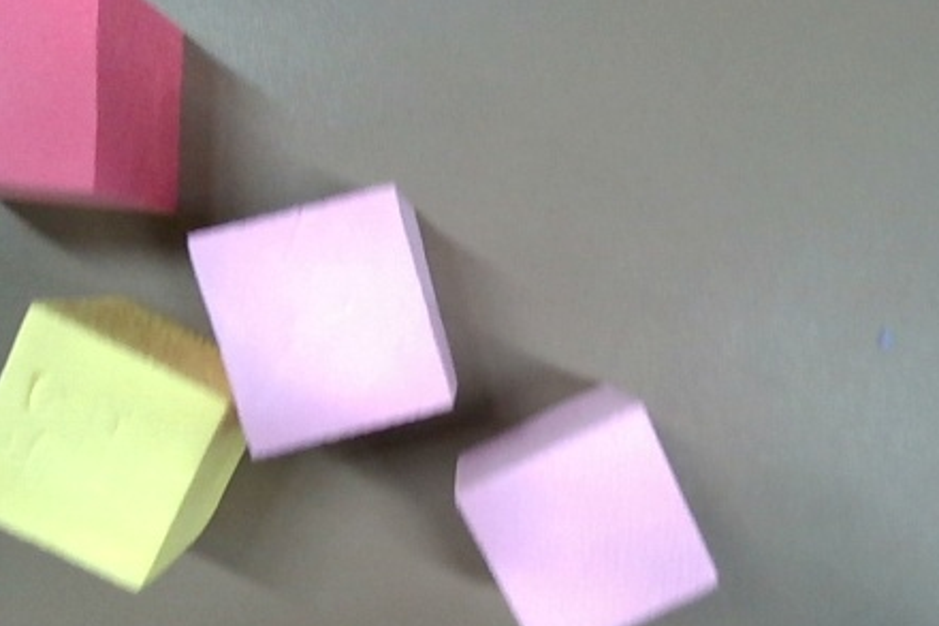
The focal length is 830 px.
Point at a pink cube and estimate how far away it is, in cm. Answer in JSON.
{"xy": [319, 298], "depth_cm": 22.8}
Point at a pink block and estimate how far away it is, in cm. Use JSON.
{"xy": [570, 501], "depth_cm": 23.8}
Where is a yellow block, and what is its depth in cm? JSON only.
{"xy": [105, 449], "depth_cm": 23.0}
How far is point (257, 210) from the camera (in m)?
0.280
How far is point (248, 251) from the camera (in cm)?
22.5
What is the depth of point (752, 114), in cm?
28.8
